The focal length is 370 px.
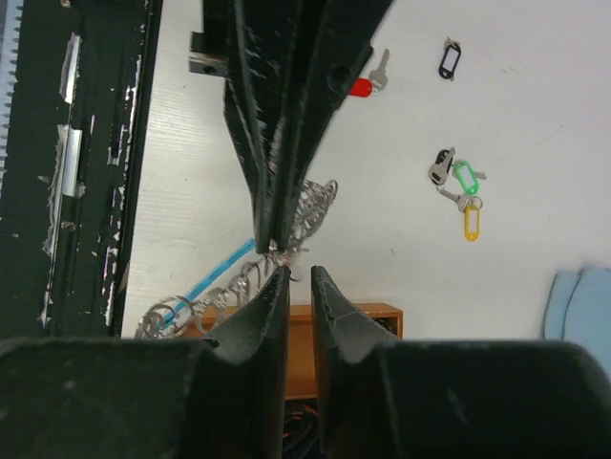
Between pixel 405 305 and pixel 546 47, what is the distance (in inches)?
16.54

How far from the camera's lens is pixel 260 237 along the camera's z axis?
6.35 inches

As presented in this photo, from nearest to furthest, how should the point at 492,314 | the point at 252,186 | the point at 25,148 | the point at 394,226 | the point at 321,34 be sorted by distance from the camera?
the point at 321,34, the point at 252,186, the point at 25,148, the point at 394,226, the point at 492,314

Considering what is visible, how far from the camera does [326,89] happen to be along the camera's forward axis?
0.135 metres

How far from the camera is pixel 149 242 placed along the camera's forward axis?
0.406 meters

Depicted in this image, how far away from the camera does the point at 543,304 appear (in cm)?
52.9

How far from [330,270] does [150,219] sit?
215mm

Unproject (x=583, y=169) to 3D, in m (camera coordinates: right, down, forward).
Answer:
(0.411, -0.090, 0.544)

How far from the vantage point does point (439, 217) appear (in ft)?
1.603

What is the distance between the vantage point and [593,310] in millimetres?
521

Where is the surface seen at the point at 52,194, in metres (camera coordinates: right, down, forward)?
(-0.260, -0.037, 0.380)

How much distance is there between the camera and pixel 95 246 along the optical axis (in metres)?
0.392

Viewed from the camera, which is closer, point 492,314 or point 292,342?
point 292,342

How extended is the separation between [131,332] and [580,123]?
2.188ft

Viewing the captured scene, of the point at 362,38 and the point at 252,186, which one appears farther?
the point at 252,186

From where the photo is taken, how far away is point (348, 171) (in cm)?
45.9

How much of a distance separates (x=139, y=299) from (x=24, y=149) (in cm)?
19.1

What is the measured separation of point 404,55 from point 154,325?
1.457 ft

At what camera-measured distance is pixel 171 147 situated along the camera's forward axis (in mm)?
411

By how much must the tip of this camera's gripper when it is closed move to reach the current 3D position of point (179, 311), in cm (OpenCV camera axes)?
(-13.8, 7.2, 26.2)

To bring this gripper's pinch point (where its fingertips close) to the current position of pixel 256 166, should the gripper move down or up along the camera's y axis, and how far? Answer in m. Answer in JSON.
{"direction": "up", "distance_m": 0.045}

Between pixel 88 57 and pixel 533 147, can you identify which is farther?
pixel 533 147

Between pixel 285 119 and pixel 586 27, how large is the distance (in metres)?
0.636

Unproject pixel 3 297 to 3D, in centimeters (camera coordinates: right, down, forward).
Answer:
(-30.3, 6.7, 37.0)

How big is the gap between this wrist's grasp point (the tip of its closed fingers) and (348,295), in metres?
0.322

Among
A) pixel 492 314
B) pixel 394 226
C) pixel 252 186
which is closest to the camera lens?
pixel 252 186

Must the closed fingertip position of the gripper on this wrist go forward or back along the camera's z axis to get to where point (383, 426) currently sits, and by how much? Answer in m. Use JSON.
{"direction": "back", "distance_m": 0.101}
